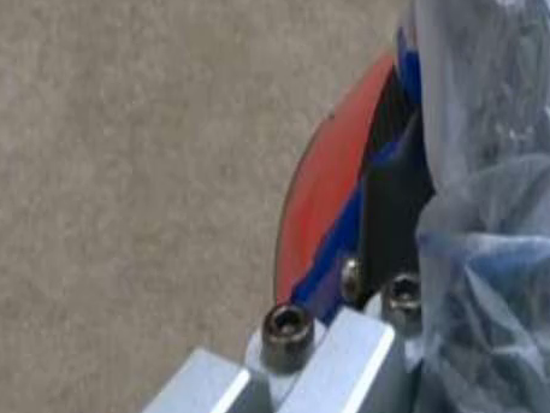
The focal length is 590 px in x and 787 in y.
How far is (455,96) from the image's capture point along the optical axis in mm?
103

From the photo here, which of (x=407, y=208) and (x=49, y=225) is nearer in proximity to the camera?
(x=407, y=208)

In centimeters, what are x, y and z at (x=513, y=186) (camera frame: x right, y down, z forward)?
(4.0, -0.2, 9.4)

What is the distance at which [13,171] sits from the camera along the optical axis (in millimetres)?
512

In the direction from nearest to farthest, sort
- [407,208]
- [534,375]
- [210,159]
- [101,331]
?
[534,375] → [407,208] → [101,331] → [210,159]

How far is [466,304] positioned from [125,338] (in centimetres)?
42.0

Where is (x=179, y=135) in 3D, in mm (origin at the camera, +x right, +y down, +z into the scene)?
(-82, -49, 552)

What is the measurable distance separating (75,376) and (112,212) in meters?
0.101

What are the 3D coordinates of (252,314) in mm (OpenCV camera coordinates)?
(-16, 67, 508)

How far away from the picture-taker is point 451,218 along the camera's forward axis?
0.098m

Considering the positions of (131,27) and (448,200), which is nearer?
(448,200)

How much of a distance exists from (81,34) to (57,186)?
11.8 cm

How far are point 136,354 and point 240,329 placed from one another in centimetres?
7.9

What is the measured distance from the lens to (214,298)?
50.7cm

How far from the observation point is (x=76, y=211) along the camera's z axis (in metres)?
0.510

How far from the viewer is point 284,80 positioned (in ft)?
1.962

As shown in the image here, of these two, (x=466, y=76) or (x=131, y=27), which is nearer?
(x=466, y=76)

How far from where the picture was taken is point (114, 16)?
582mm

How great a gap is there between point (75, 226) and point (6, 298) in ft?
0.197

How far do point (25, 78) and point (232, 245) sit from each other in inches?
8.04

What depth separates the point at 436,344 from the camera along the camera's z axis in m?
0.094

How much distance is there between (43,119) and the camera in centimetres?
53.2

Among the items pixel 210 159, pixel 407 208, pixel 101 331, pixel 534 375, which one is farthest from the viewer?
pixel 210 159
